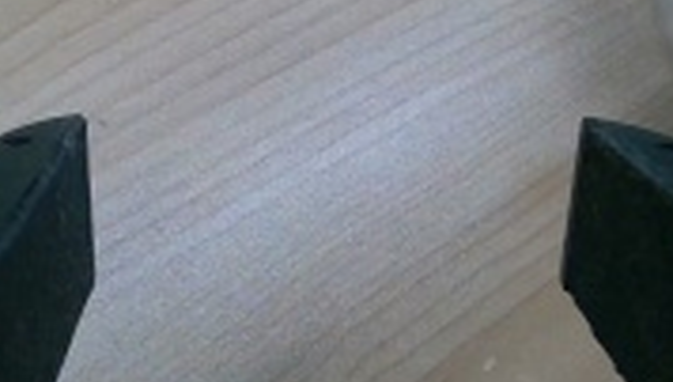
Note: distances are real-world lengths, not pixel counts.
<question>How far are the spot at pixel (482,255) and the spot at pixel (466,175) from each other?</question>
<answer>About 1.7 cm.</answer>
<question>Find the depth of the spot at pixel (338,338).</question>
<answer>About 14.7 cm.</answer>
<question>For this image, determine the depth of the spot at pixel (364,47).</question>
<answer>About 17.8 cm.</answer>
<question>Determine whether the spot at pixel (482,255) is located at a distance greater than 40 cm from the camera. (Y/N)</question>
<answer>N.</answer>
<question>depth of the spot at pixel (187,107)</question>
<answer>About 16.4 cm.</answer>
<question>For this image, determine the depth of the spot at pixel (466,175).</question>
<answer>About 16.7 cm.</answer>
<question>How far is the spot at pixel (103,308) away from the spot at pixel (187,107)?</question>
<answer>About 4.5 cm.</answer>
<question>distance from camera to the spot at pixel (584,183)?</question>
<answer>About 10.2 cm.</answer>
